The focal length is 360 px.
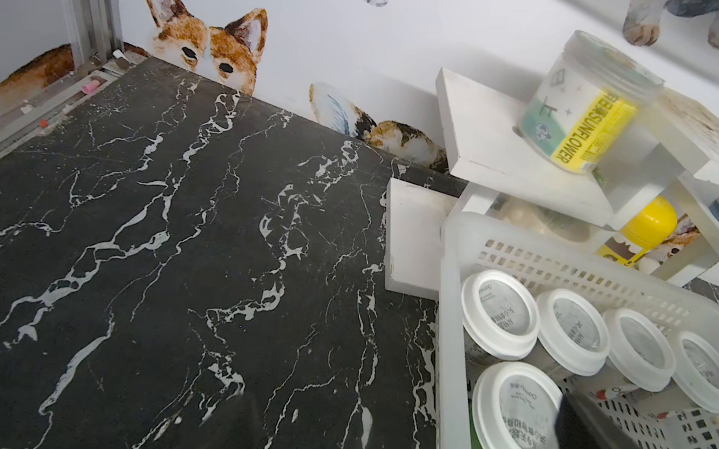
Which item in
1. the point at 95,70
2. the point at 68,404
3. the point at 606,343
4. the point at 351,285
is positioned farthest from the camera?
the point at 95,70

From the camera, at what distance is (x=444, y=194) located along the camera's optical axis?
1.640ft

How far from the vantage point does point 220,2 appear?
463 mm

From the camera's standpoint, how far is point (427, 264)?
0.39m

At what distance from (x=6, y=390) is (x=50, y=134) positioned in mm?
227

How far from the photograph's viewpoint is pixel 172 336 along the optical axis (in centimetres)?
29.2

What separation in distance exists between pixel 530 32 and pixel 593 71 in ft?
0.62

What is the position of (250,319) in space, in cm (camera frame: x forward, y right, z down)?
(31.5, -8.5, 7.2)

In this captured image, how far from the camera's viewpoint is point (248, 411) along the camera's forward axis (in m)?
0.10

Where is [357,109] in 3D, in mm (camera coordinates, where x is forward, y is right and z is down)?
(516, 0, -155)

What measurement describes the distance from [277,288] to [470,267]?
0.17m

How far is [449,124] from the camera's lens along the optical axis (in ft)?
0.96

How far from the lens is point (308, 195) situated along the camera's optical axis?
42.2 cm

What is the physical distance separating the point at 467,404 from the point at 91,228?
31.6cm

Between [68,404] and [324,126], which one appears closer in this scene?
[68,404]

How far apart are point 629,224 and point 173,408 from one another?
1.500ft

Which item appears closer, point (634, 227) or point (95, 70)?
point (634, 227)

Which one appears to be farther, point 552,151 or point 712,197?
point 712,197

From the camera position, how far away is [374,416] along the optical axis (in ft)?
0.95

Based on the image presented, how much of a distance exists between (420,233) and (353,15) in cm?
26.1

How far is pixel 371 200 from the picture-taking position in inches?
17.59

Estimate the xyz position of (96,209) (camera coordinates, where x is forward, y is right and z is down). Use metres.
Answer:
(0.341, -0.218, -0.013)

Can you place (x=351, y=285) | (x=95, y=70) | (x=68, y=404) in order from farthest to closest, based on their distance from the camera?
1. (x=95, y=70)
2. (x=351, y=285)
3. (x=68, y=404)
